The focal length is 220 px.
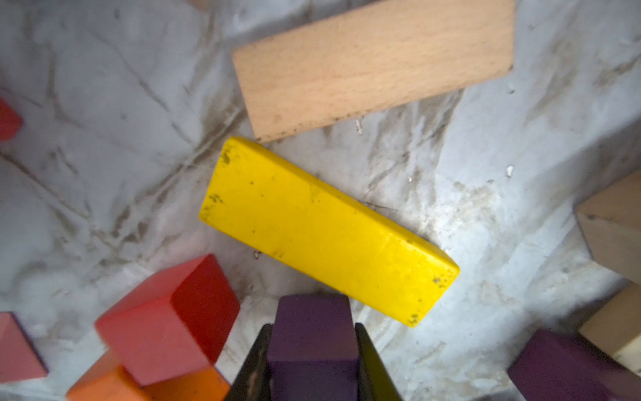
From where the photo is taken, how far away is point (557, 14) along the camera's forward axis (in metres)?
0.066

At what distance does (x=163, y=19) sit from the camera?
2.66 inches

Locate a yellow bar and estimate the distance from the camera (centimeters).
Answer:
(326, 232), 7.2 centimeters

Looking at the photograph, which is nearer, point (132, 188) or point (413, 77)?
point (413, 77)

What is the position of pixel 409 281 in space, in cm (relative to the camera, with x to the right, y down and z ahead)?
(3.1, 2.4, 7.7)

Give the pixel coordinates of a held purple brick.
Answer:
(311,350)

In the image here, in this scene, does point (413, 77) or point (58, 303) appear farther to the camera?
point (58, 303)

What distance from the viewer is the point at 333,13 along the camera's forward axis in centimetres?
6.7

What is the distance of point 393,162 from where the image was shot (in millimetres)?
79

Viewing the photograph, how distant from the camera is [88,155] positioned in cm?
8.0

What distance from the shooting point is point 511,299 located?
0.096 m

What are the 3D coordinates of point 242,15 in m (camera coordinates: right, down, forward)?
(-0.022, -0.053, 0.067)

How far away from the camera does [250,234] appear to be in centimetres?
7.2

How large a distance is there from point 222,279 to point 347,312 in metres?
0.052

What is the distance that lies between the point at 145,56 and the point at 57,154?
0.048 metres

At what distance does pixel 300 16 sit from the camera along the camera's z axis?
67mm

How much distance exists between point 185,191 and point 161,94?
0.102ft

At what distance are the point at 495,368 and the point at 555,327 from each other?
31mm

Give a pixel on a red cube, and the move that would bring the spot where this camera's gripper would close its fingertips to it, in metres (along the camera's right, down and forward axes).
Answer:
(174, 319), offset (-0.045, -0.017, -0.024)

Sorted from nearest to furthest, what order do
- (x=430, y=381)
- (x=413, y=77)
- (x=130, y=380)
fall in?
1. (x=413, y=77)
2. (x=130, y=380)
3. (x=430, y=381)
